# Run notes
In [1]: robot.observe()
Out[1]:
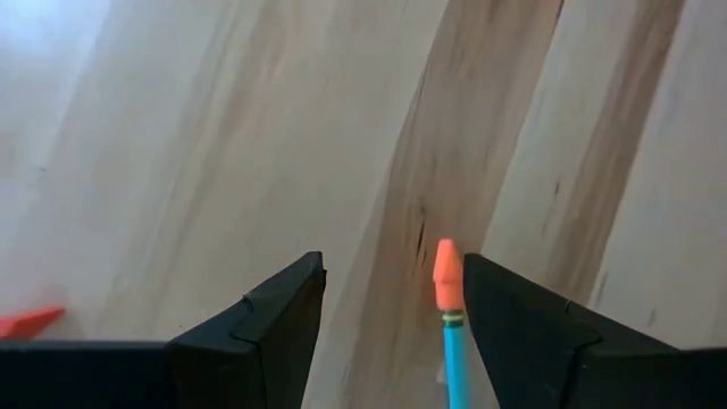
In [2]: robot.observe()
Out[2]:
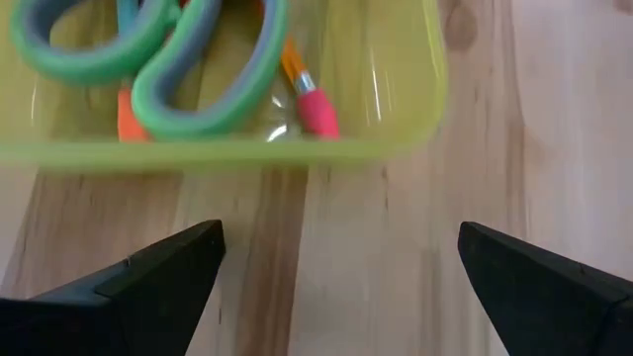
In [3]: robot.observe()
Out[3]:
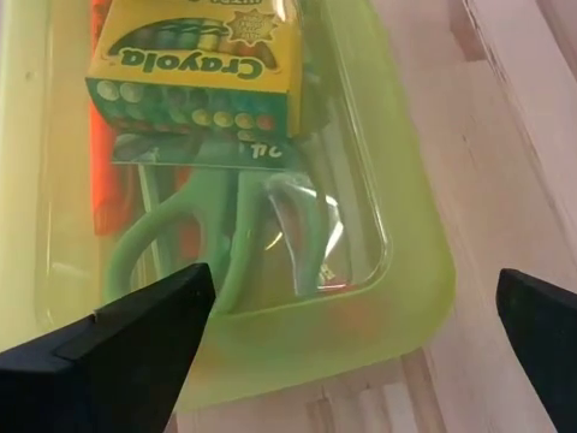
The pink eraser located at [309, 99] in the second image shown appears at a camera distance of 5 inches.
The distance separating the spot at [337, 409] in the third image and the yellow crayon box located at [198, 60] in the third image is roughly 5 inches.
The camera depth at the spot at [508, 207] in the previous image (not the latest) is 6 inches.
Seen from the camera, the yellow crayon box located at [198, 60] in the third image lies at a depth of 5 inches.
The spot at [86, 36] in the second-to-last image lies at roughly 4 inches from the camera.
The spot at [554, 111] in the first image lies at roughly 6 inches from the camera.
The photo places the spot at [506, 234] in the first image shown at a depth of 6 inches.
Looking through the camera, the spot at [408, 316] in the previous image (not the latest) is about 5 inches away.
